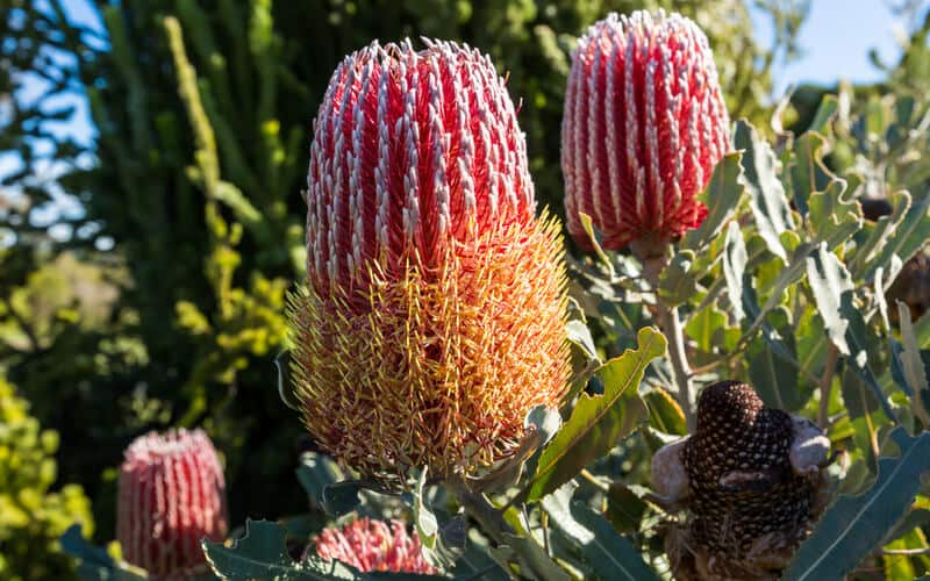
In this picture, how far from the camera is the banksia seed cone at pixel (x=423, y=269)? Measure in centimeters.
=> 33.8 cm
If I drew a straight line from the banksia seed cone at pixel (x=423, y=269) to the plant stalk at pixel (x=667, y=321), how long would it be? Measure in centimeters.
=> 13.2 cm
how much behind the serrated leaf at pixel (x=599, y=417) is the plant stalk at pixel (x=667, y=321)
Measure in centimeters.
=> 8.0 cm
